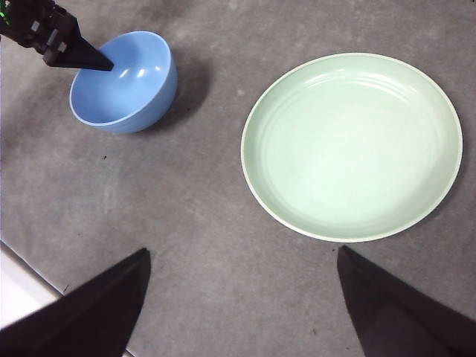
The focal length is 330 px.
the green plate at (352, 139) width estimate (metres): 0.200
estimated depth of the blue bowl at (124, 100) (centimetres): 43.7
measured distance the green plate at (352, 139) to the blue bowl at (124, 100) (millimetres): 289
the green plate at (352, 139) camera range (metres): 0.341
